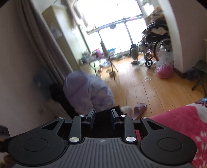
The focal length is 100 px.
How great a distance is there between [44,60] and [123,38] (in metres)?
2.112

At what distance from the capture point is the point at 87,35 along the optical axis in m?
2.298

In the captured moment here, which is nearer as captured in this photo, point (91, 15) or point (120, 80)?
point (120, 80)

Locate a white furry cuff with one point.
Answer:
[127,109]

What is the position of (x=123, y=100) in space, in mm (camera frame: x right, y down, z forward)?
(239, 135, 1130)

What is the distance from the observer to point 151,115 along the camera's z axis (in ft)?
2.564

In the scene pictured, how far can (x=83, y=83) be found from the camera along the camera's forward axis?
30.74 inches

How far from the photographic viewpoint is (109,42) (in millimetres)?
2395

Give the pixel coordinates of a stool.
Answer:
(200, 72)

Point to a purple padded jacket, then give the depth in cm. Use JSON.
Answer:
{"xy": [88, 93], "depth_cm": 77.5}

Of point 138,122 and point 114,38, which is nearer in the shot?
point 138,122

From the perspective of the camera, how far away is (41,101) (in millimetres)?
1036

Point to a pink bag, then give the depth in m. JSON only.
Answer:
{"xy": [163, 71], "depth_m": 1.065}

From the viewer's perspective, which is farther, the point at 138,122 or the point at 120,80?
the point at 120,80

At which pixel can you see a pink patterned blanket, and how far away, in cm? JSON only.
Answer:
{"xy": [181, 126], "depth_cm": 17.3}

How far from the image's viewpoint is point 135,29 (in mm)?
2086

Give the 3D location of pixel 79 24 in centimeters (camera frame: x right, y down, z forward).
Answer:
(-63.4, -167.4, 205.0)

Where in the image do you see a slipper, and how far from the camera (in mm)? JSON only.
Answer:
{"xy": [140, 109], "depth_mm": 806}

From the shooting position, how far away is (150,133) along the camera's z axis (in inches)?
2.27

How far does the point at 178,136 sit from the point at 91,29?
2.740 meters

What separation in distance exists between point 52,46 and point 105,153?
115.7cm

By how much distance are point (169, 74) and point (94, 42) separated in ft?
6.815

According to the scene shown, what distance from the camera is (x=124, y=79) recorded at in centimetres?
148.0
